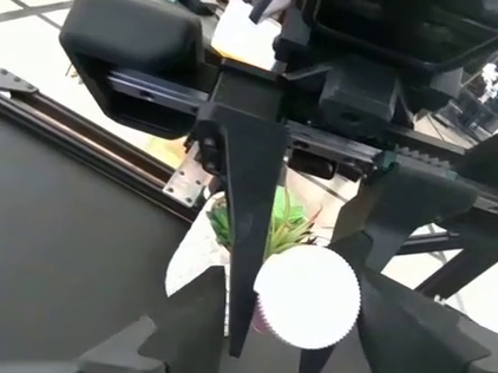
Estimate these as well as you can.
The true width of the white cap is 2.6 centimetres.
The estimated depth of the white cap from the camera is 9.8 centimetres.
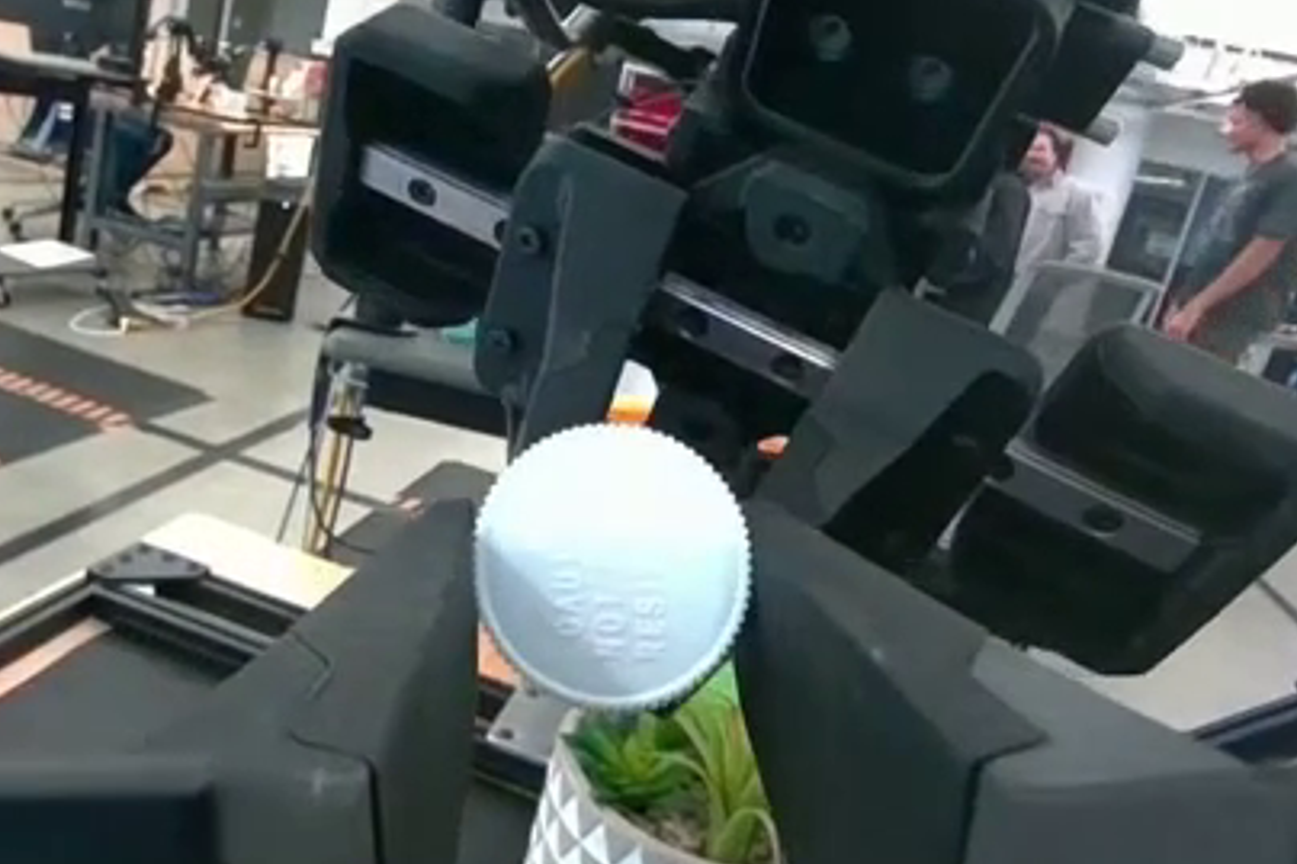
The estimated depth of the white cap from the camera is 9.1 centimetres.
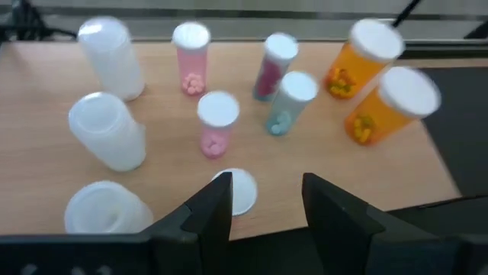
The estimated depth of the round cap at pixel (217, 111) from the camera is 15.5 centimetres.
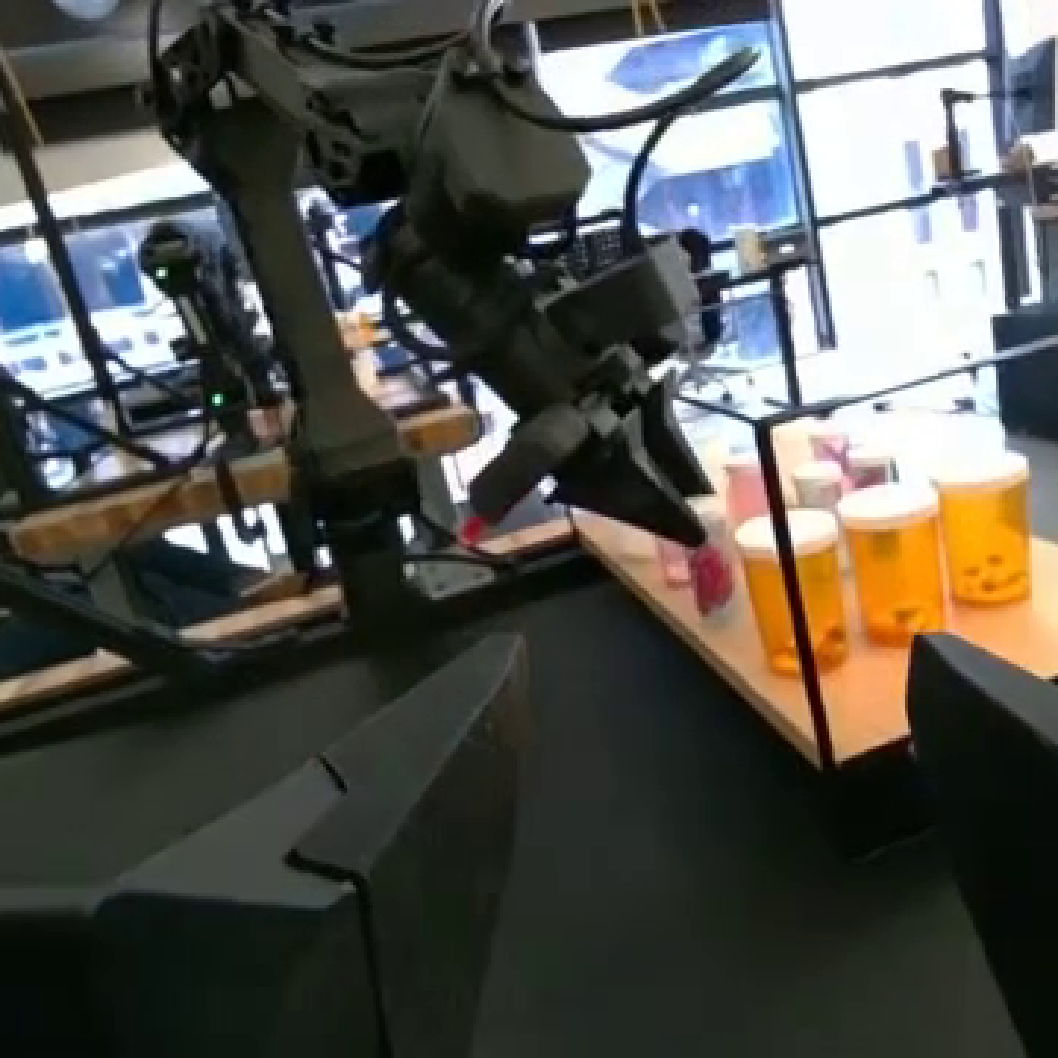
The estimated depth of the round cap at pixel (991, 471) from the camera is 44.6 centimetres.
